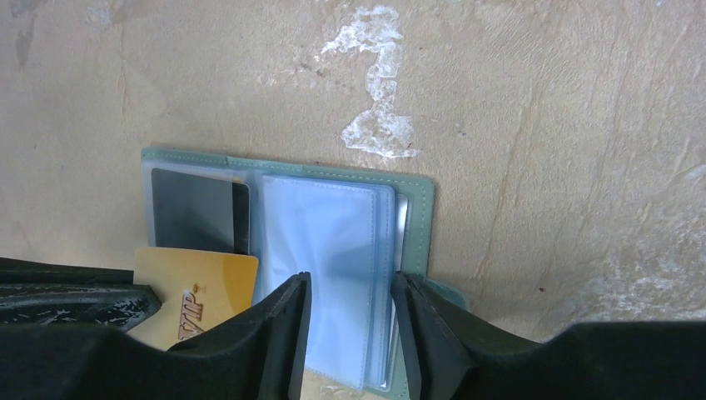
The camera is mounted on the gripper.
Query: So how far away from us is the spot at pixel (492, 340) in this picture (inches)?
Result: approximately 3.1 inches
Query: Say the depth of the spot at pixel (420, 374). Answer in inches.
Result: approximately 4.6 inches
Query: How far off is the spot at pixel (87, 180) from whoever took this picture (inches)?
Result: approximately 9.0 inches
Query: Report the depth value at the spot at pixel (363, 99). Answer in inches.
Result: approximately 5.8 inches
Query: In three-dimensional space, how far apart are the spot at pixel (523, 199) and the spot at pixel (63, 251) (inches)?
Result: approximately 11.9 inches
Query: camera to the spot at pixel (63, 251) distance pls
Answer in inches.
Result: approximately 10.1 inches
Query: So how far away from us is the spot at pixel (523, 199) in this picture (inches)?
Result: approximately 5.2 inches
